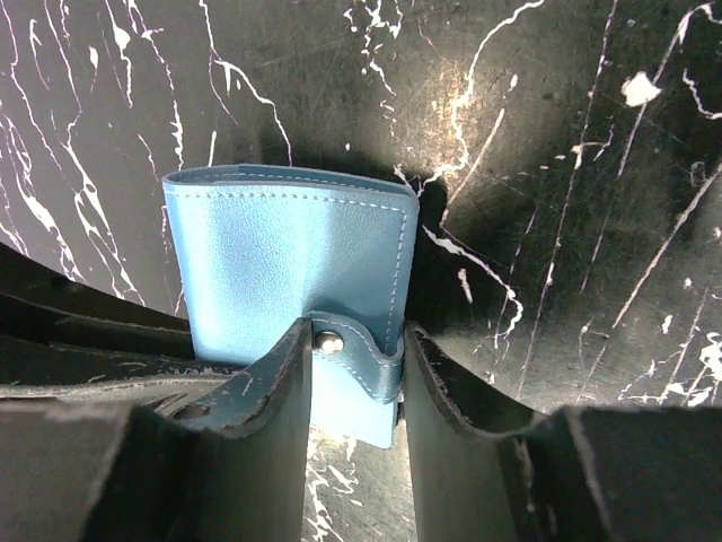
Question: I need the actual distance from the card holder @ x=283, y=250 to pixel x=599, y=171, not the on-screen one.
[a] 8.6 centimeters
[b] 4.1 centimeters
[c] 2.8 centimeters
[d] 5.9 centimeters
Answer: a

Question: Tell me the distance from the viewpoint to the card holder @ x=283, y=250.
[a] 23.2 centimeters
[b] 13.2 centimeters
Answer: b

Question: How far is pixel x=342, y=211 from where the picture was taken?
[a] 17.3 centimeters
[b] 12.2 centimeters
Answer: b

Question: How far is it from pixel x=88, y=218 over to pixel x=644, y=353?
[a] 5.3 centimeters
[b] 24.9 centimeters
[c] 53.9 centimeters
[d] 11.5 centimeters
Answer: b

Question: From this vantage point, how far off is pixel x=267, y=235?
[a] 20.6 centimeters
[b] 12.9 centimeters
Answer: b

